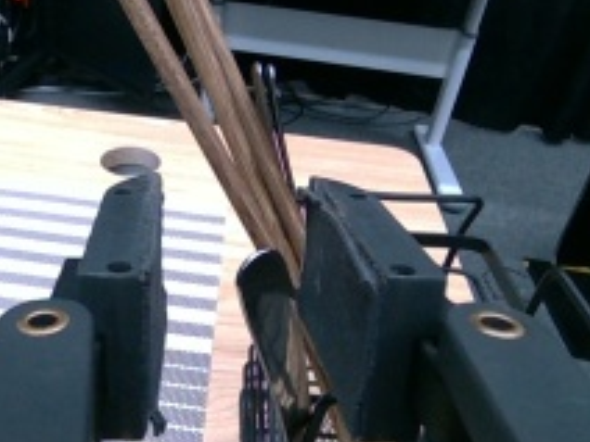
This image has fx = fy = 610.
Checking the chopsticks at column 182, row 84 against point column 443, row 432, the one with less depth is point column 443, row 432.
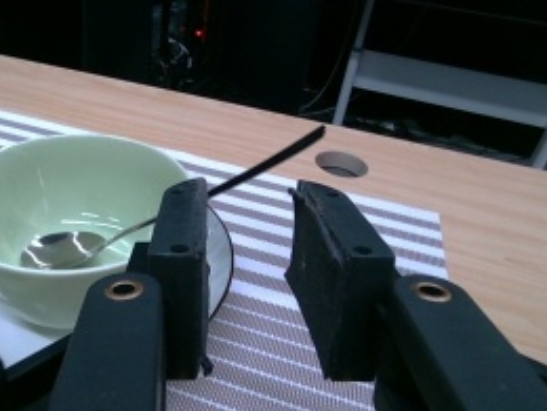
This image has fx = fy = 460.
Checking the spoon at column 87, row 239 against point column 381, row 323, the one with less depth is point column 381, row 323.
